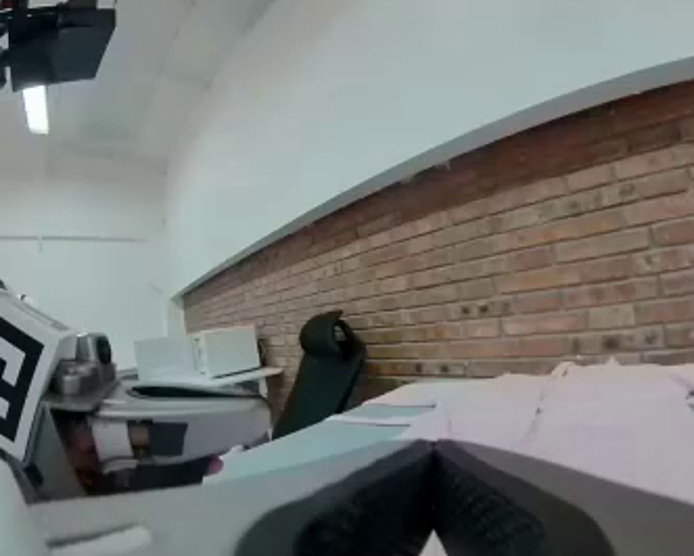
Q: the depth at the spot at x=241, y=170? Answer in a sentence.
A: As far as I can tell, the spot at x=241, y=170 is 1.9m from the camera.
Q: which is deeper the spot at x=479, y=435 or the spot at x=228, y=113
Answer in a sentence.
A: Out of the spot at x=479, y=435 and the spot at x=228, y=113, the one further from the camera is the spot at x=228, y=113.
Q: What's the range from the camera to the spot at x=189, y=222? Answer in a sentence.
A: As far as I can tell, the spot at x=189, y=222 is 2.8m from the camera.
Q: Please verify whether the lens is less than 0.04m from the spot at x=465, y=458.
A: No.
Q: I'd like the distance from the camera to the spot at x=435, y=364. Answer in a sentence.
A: As far as I can tell, the spot at x=435, y=364 is 1.0m from the camera.
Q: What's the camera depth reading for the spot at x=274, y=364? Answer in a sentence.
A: The camera is separated from the spot at x=274, y=364 by 1.8m.
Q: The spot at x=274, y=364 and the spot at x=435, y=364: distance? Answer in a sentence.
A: Measured in 3D, the distance from the spot at x=274, y=364 to the spot at x=435, y=364 is 1.1m.
